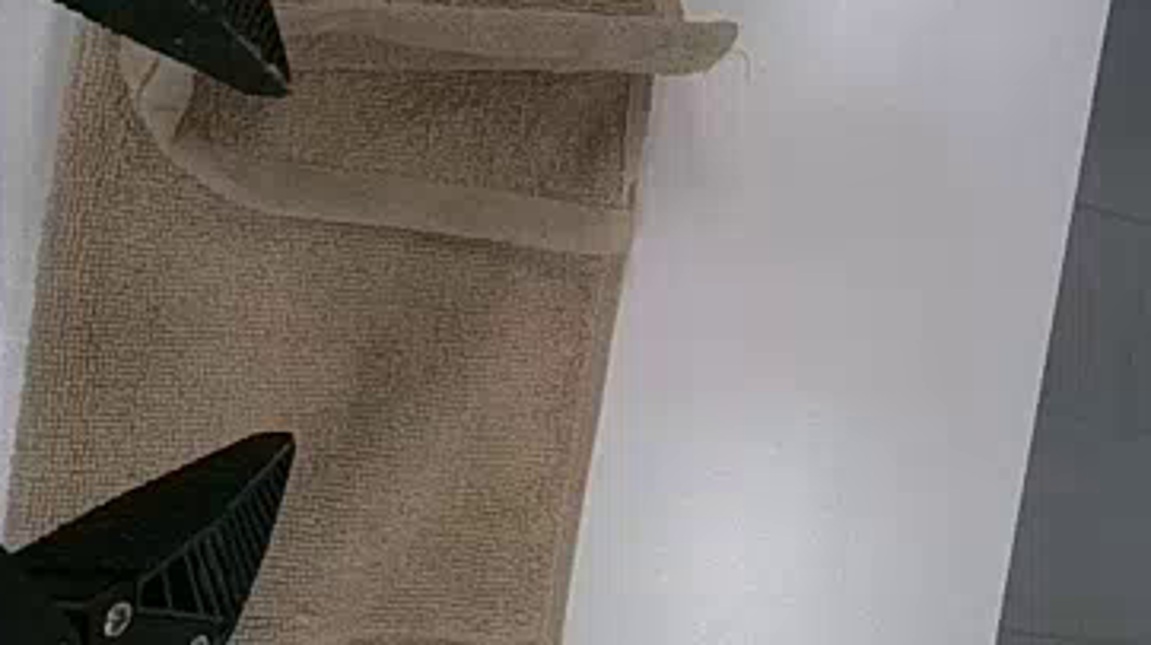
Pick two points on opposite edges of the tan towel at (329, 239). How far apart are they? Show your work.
Physical size ≈ 17.3 cm
Opposite edges: (56, 191), (619, 291)
Size in the image = sqrt((619 - 56)^2 + (291 - 191)^2) = 572 px
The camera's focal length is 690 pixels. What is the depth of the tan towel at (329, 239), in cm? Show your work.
Distance from the camera = focal length * physical size / size in the image = 690 * 17.3 / 572 = 20.9 cm
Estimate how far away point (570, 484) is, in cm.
23.8
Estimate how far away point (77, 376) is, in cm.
19.6
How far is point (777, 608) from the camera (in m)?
0.269
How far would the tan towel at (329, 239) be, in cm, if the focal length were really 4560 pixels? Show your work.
Distance from the camera = focal length * physical size / size in the image = 4560 * 17.3 / 572 = 137.9 cm
